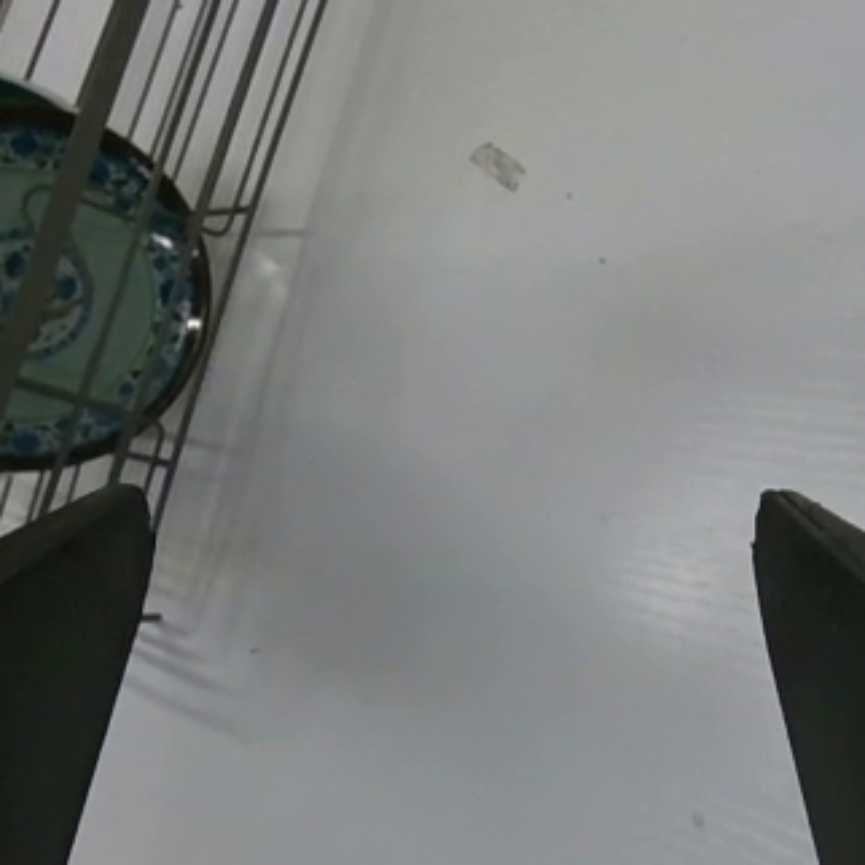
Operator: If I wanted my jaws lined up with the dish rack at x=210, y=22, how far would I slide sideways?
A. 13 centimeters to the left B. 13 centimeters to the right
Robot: A.
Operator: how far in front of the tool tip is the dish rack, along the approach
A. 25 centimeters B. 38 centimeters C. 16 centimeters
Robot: B.
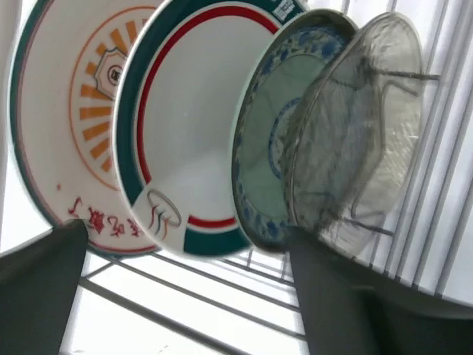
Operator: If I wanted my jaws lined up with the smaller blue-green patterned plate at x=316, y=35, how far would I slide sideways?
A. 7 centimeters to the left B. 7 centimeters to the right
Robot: B.
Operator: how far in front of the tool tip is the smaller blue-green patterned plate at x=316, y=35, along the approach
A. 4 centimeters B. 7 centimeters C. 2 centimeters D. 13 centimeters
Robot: D.
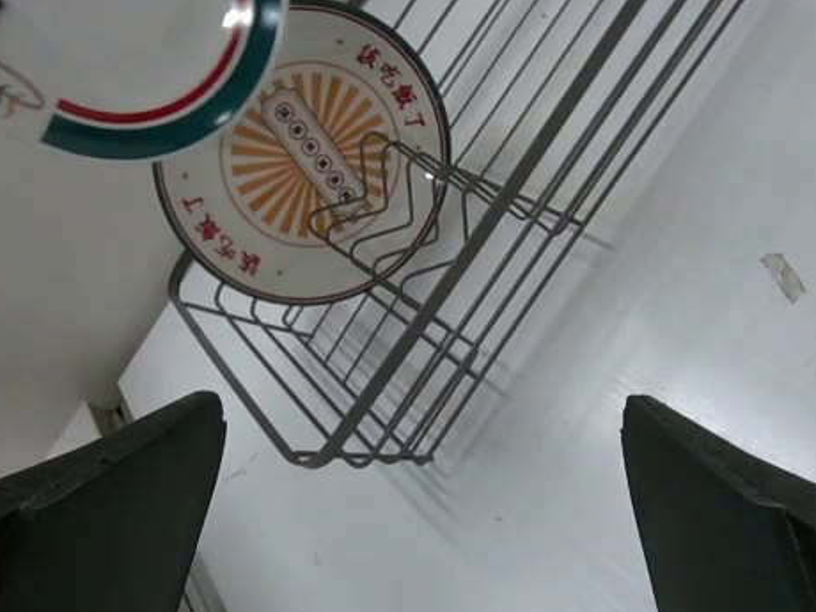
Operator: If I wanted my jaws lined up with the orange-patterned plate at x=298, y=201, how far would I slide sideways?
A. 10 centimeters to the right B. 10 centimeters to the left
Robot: B.
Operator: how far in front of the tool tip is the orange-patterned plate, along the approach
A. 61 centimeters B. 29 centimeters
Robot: B.
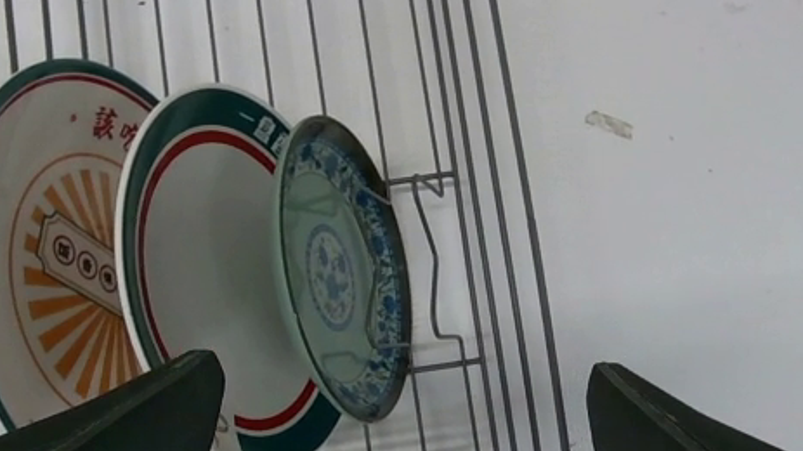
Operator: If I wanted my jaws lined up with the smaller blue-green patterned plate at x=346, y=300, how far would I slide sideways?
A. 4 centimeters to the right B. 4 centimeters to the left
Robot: B.
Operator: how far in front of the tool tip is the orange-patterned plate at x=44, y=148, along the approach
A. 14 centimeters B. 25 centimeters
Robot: A.
